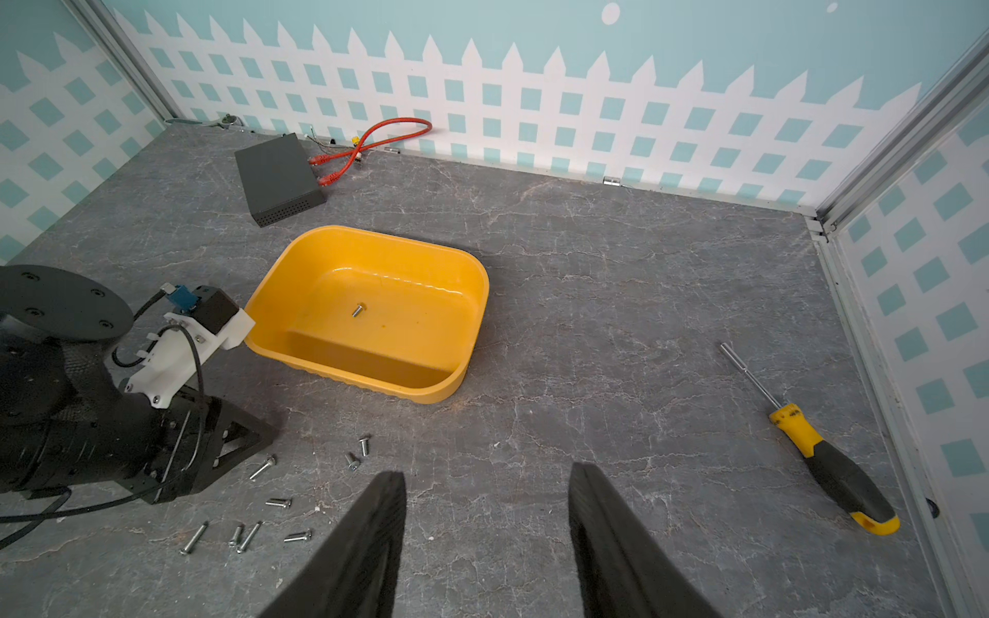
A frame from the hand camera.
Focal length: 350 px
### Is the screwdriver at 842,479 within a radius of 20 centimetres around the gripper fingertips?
No.

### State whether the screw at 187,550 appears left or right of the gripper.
Hmm, left.

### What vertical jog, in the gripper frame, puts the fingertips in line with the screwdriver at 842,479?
Go 0.185 metres down.

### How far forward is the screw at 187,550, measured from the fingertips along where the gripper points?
Close to 0.115 metres.

